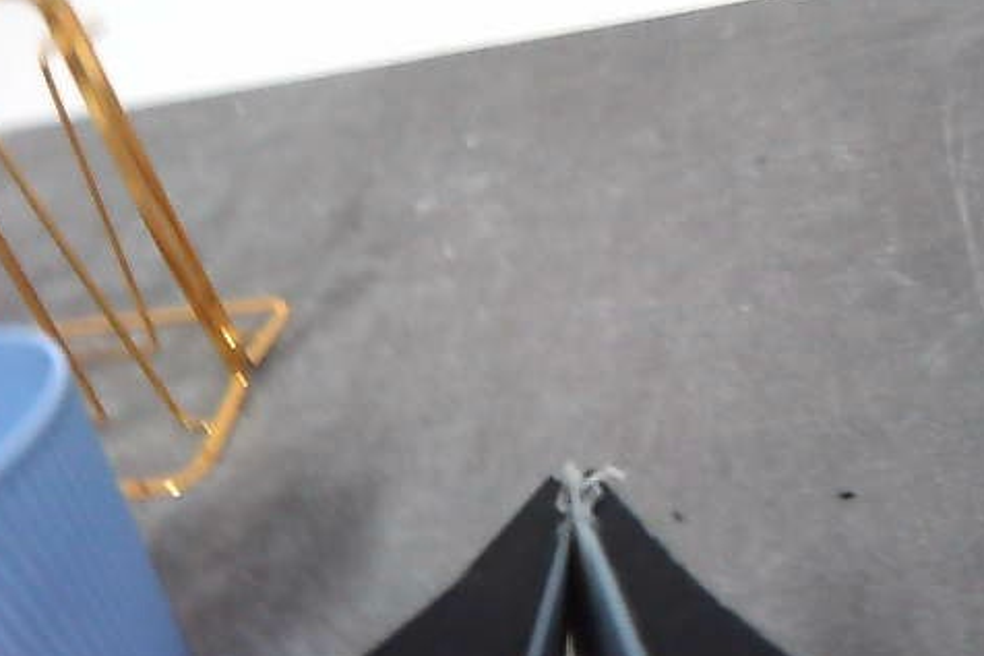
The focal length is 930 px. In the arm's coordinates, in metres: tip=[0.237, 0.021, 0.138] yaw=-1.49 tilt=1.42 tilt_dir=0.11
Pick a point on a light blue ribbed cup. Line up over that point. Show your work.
Light blue ribbed cup: pixel (36, 599)
Where the gripper would land: below the picture
Gap right in the picture ≈ -0.140 m
Gap up in the picture ≈ 0.065 m
Picture right, in the arm's axes = (cos(yaw), sin(yaw)) = (cos(-1.49), sin(-1.49)) = (0.081, -0.997)
Picture up, in the arm's axes = (-sin(yaw), cos(yaw)) = (0.997, 0.081)
Move = gap right × picture right + gap up × picture up = -0.140 × (0.081, -0.997) + 0.065 × (0.997, 0.081) = (0.053, 0.145) m
New position = tip + move = (0.237, 0.021) + (0.053, 0.145) = (0.290, 0.166) m
Distance to move = √(0.053² + 0.145²) = 0.154 m
Lined up before the move (within 0.02 m)? 0.154 ≥ 0.02, so no
